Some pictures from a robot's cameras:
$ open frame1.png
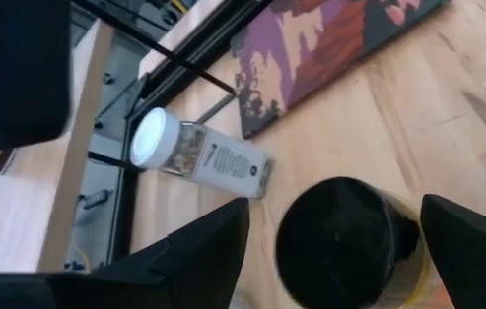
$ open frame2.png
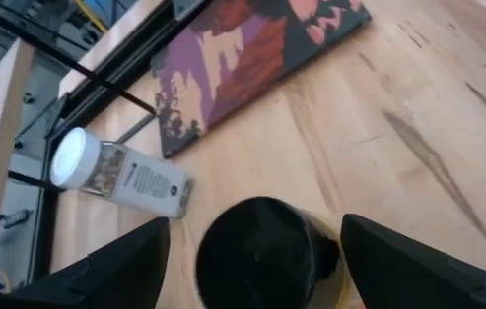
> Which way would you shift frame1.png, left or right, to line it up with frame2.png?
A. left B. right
A. left
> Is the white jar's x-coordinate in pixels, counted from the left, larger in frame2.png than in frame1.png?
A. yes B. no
B. no
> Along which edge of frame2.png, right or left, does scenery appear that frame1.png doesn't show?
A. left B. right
B. right
